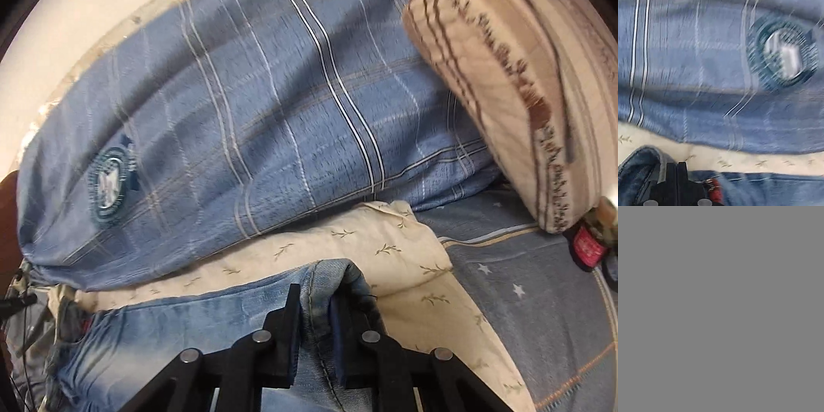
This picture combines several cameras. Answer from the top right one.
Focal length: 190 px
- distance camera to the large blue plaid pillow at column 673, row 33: 11 in
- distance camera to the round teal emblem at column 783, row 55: 14 in
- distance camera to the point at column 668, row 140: 12 in
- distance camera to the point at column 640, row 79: 10 in
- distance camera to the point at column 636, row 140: 11 in
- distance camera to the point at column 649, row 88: 10 in
